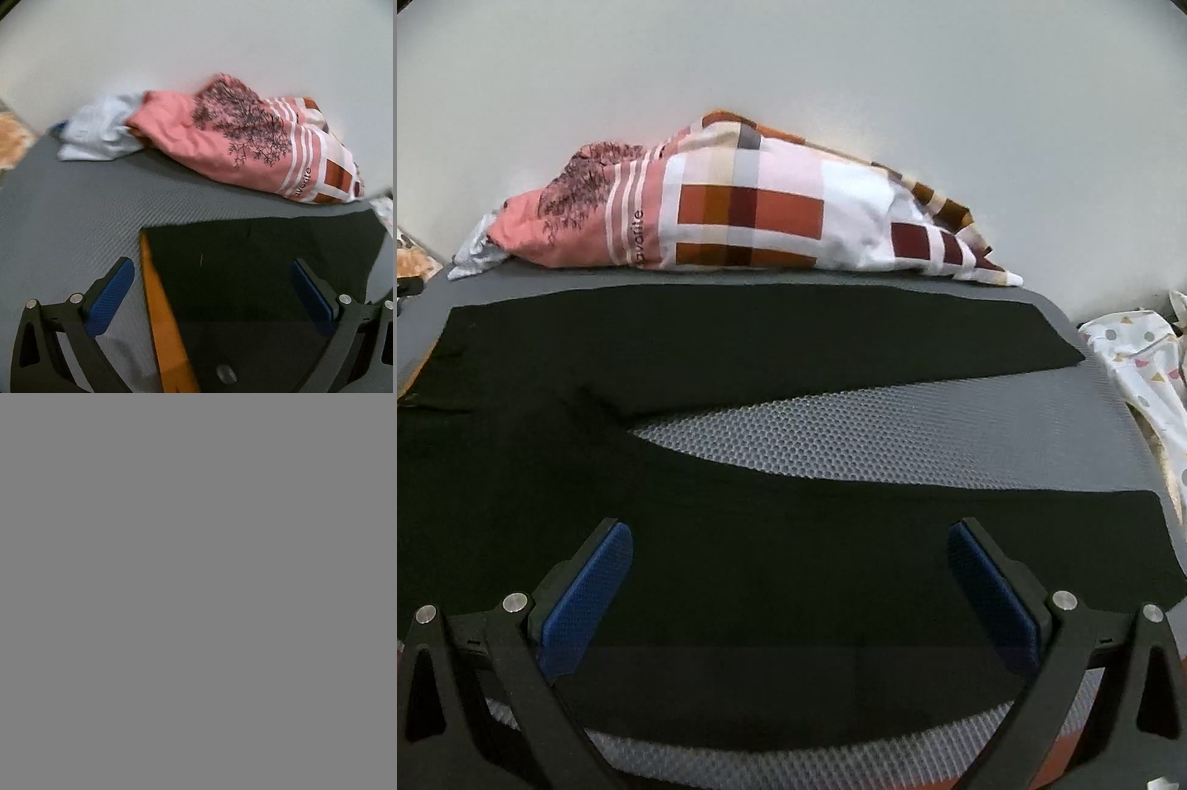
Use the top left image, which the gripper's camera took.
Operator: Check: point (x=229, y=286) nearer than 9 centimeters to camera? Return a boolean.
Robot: False
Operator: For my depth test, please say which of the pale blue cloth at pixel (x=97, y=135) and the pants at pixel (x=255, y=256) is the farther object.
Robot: The pale blue cloth.
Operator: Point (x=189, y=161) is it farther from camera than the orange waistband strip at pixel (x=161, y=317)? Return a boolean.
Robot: True
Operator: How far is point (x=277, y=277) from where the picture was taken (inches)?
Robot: 8.3 inches.
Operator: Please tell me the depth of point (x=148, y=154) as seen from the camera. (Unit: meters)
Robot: 0.330 meters.
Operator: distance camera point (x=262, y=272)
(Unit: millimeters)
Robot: 211 millimeters.
